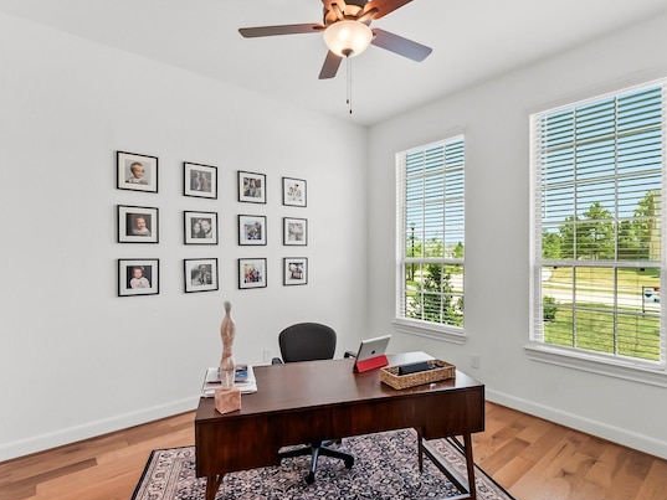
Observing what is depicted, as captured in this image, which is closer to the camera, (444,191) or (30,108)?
(30,108)

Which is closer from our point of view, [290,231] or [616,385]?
[616,385]

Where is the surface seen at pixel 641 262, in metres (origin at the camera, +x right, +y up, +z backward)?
(2.17, -0.09, -2.59)

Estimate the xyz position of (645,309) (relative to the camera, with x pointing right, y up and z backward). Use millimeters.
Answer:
(2190, -418, -2589)

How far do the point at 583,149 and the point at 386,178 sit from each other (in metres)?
2.10

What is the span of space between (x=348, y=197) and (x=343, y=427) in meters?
3.18

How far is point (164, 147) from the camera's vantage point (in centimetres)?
326

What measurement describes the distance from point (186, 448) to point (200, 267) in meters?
1.44

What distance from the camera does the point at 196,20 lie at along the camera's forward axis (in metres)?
2.61

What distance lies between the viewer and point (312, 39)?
2807mm

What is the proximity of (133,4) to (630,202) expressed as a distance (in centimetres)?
363

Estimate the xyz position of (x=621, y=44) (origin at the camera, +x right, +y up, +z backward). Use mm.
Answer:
(2065, 1476, -2621)

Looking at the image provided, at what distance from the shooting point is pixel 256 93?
3779 millimetres

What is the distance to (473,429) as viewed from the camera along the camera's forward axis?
6.31ft

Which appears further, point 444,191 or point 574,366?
point 444,191

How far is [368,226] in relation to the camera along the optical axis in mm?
4773

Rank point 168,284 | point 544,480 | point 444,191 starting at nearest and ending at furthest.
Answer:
point 544,480, point 168,284, point 444,191

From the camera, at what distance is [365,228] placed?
475 centimetres

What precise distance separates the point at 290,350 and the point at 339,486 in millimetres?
983

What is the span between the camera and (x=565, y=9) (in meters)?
2.40

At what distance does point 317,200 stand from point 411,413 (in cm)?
284

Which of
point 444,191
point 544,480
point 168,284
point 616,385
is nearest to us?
point 544,480

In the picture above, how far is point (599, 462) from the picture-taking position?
8.02 feet
